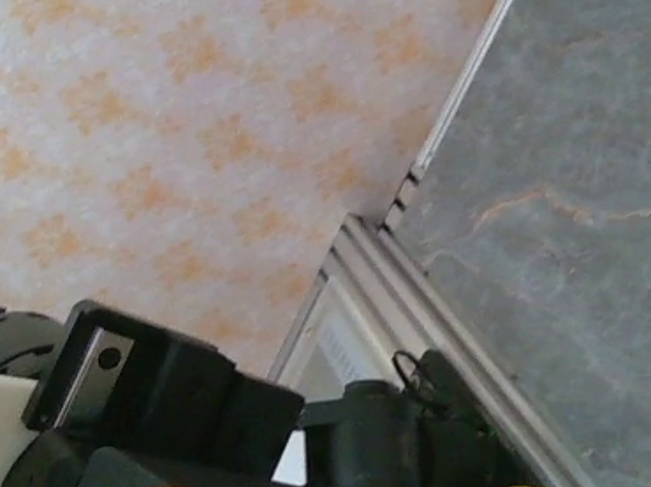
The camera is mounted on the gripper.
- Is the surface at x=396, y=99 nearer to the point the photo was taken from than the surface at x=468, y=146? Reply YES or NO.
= NO
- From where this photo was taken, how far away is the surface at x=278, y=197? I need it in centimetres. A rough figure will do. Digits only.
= 71
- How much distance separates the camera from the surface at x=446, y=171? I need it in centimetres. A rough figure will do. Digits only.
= 62
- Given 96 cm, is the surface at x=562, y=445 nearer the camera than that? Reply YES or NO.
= YES
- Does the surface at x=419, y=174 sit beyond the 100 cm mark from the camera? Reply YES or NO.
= NO
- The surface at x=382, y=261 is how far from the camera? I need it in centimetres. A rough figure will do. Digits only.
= 68
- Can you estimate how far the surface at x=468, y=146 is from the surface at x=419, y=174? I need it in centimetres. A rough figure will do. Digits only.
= 9
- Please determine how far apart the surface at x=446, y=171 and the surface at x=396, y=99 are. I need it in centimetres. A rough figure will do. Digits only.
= 12
